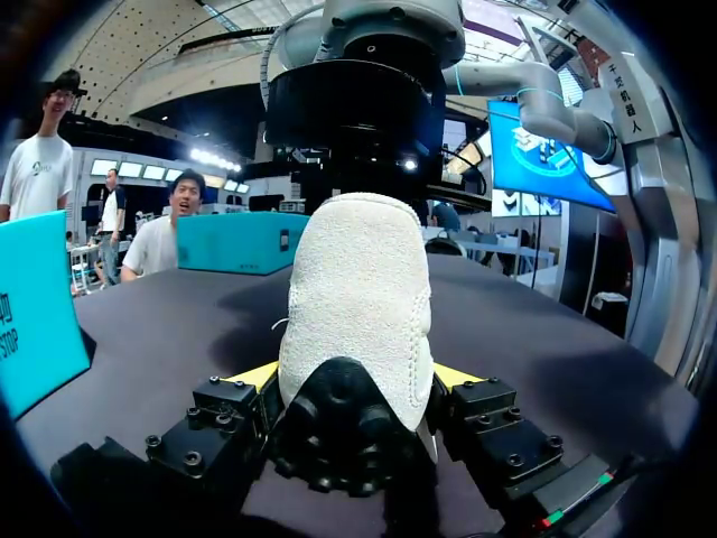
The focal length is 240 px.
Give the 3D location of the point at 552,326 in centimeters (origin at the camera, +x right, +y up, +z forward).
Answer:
(29.2, -7.7, 25.6)

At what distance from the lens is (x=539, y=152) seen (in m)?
1.02

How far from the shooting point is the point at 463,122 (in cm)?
469.6

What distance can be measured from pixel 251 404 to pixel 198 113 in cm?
716.8

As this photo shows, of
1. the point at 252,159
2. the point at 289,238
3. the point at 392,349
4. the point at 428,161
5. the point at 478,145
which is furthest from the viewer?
the point at 252,159

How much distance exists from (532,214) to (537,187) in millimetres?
2477

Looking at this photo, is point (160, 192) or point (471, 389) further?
point (160, 192)

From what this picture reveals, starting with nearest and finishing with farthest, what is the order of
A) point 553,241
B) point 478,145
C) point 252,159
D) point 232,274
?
point 232,274, point 553,241, point 478,145, point 252,159

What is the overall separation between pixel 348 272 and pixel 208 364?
173 mm

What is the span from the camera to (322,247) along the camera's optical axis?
0.235ft

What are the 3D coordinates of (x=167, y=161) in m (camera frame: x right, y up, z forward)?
(-5.169, 3.085, 4.383)

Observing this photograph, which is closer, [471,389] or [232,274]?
[471,389]

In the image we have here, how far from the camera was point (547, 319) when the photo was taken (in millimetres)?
280

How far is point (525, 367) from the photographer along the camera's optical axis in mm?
172

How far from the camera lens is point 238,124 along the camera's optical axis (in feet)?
15.65

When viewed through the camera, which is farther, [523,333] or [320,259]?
[523,333]

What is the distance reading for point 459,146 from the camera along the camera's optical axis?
4.88 m

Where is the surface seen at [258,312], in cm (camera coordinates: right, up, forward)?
(-13.0, -5.0, 29.4)

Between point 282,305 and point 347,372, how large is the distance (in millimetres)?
286

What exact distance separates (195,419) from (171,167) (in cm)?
726.8

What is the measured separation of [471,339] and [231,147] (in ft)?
22.58

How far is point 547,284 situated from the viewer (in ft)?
4.88

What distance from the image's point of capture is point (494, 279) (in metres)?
0.57
